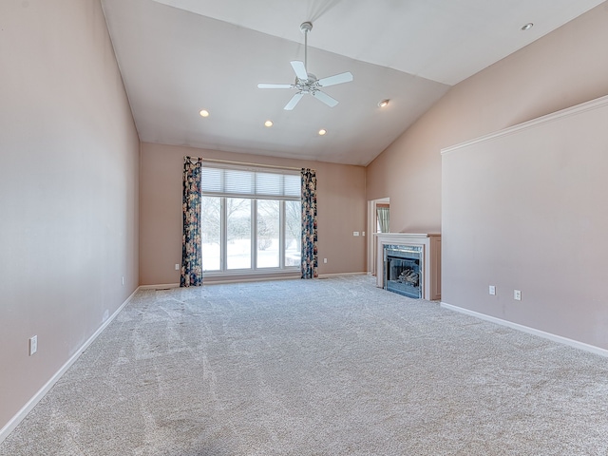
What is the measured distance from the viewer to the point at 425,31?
409 centimetres

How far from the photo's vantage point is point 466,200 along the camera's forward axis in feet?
14.5

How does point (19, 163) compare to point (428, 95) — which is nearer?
point (19, 163)

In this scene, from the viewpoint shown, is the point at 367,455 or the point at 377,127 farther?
the point at 377,127

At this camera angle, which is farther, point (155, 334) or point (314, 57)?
point (314, 57)

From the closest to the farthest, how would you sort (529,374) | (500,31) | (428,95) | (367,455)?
(367,455), (529,374), (500,31), (428,95)

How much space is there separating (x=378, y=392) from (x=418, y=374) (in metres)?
0.49

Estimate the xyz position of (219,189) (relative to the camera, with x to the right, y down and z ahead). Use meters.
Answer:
(-1.90, -0.87, 6.77)

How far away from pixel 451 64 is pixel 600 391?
4695mm

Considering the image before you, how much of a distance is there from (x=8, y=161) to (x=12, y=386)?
1.36m

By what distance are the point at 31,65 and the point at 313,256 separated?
6.12 m

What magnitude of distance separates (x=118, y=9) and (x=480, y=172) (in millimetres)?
5117

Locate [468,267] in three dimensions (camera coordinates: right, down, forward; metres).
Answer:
(2.42, 0.58, 4.41)

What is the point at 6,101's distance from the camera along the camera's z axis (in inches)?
69.6

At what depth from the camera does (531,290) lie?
11.8 feet

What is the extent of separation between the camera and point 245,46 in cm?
425

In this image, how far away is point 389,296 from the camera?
5.49 metres

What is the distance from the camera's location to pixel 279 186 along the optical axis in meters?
7.36

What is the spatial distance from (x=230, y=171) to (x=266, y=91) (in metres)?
2.25

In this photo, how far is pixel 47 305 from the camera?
89.0 inches

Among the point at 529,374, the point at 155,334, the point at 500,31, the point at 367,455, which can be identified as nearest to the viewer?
the point at 367,455

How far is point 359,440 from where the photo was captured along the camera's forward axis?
172 centimetres

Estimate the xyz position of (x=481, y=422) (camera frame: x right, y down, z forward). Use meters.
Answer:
(1.11, 1.22, 1.89)
